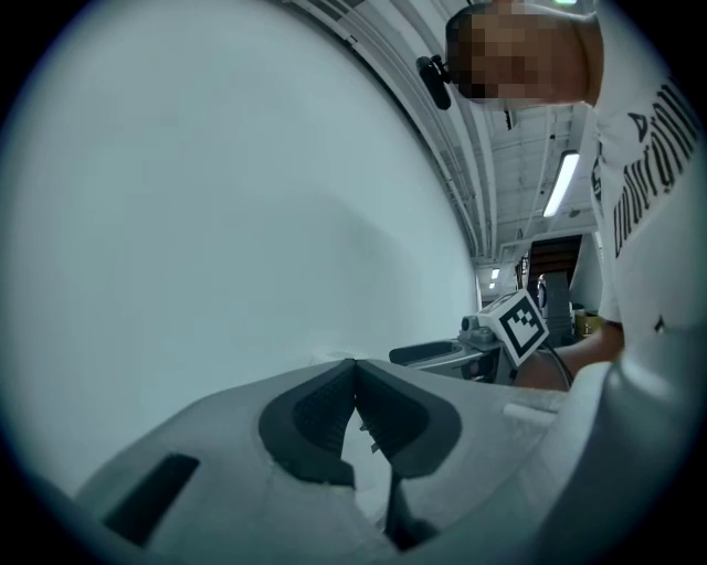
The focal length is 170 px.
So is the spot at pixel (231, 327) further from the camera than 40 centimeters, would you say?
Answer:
No
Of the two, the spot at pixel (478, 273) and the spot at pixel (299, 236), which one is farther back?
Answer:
spot at pixel (478, 273)
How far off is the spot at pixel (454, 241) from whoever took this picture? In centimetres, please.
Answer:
151.0
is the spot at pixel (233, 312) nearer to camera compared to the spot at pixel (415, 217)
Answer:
Yes
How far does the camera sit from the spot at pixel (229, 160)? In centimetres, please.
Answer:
17.7
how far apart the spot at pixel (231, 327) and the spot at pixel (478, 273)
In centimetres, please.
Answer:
576.6
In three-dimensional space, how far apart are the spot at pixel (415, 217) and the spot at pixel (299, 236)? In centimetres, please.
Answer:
60.1
